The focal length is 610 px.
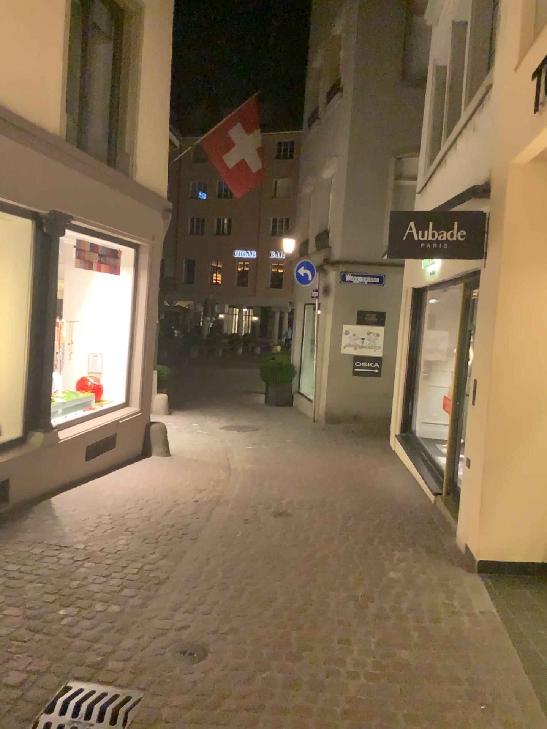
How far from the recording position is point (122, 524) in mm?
4836

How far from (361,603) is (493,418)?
1.59 meters

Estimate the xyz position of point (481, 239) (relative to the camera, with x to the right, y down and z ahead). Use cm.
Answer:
(158, -89, 458)

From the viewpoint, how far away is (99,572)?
3.88m

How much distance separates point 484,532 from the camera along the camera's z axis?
4.34 meters

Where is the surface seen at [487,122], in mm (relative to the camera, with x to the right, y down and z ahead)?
(1491, -1626, 4211)

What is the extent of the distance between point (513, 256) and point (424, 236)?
2.71 ft

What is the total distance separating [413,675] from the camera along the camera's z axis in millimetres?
2906

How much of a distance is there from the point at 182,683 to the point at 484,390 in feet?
9.06

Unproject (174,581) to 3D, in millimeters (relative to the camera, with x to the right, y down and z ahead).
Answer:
(-626, 1425, 3848)

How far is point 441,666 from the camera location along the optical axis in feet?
9.82

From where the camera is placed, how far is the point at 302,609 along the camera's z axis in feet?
11.6

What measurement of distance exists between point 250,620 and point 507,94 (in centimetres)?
362

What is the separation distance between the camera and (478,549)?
14.3ft

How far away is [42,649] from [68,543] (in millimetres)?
1412

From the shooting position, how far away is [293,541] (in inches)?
186

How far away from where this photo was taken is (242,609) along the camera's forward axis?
3.50 metres
